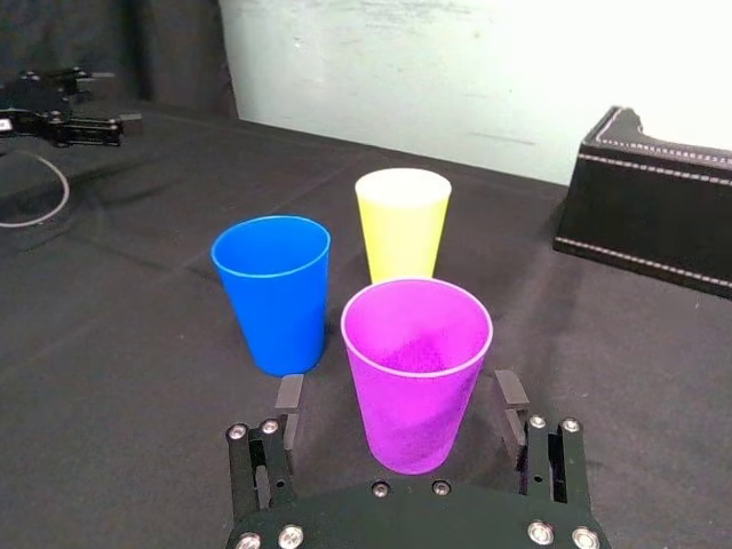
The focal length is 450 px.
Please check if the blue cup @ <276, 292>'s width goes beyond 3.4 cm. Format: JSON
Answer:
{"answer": true}
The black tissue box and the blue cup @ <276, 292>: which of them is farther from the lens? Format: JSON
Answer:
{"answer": "black tissue box"}
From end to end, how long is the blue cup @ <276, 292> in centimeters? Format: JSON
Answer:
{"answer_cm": 9.4}
